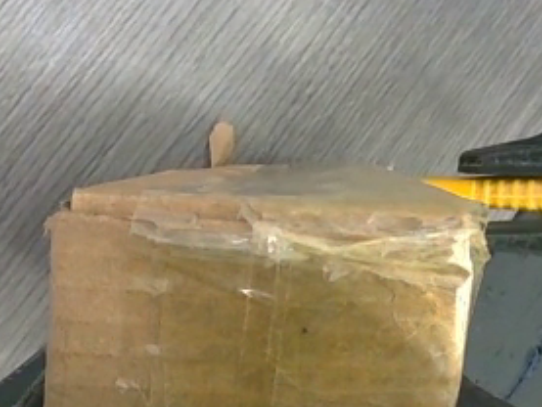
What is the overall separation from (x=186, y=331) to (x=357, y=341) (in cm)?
2.1

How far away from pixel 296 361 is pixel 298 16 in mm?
194

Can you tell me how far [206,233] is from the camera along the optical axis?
0.307 feet

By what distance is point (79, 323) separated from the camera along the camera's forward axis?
0.09 m

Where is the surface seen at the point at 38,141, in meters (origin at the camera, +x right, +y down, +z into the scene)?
(-0.071, -0.019, 0.235)

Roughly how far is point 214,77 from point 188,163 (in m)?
0.03

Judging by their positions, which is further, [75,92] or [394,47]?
[394,47]

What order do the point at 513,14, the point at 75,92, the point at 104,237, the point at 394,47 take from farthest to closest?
the point at 513,14 > the point at 394,47 > the point at 75,92 > the point at 104,237

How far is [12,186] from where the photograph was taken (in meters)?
0.23

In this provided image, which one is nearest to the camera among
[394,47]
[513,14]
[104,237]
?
[104,237]

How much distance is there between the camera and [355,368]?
95 mm

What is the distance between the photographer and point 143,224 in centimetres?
9.3

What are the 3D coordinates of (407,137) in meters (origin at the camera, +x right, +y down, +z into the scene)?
(0.053, -0.025, 0.302)

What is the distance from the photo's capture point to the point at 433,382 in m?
0.10

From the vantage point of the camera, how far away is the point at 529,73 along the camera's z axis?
0.33 meters

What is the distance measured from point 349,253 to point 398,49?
0.21 meters

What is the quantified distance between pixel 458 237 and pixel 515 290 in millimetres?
270

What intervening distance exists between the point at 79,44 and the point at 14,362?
10.3 cm

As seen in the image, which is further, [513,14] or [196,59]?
[513,14]

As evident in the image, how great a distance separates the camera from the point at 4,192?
0.23 metres

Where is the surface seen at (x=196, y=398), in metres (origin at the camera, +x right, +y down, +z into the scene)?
(-0.009, 0.024, 0.094)

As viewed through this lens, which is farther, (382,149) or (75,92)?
(382,149)

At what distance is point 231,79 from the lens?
10.33 inches
